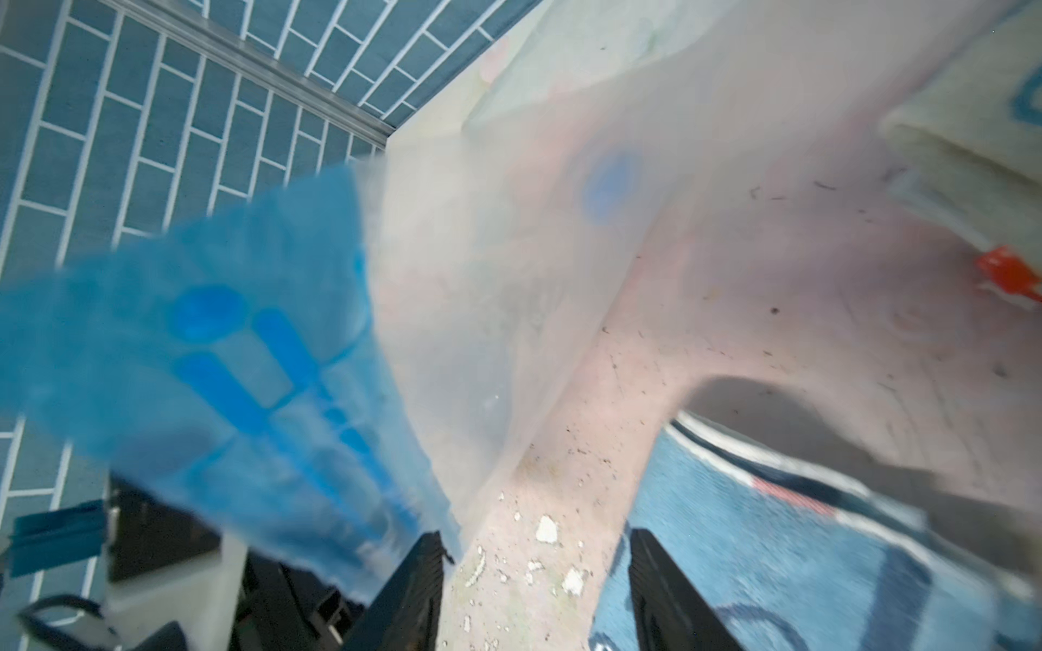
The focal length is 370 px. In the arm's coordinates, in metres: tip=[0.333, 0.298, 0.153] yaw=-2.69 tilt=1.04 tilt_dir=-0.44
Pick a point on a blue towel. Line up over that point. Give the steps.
Blue towel: pixel (819, 566)
Where the gripper would land: (699, 506)
Error right in the picture: about 0.039 m
Error up in the picture: about -0.017 m
Picture right, in the arm's axes = (cos(yaw), sin(yaw)) = (cos(-2.69), sin(-2.69)) = (-0.900, -0.436)
Picture up, in the arm's axes = (-sin(yaw), cos(yaw)) = (0.436, -0.900)
Move = error right * picture right + error up * picture up = 0.039 * (-0.900, -0.436) + (-0.017) * (0.436, -0.900) = (-0.043, -0.002) m
New position = tip + move = (0.333, 0.298) + (-0.043, -0.002) = (0.290, 0.296) m
Length of the move = sqrt((-0.043)^2 + (-0.002)^2) = 0.043 m
Lined up already (within 0.02 m)? 0.043 >= 0.02, so no
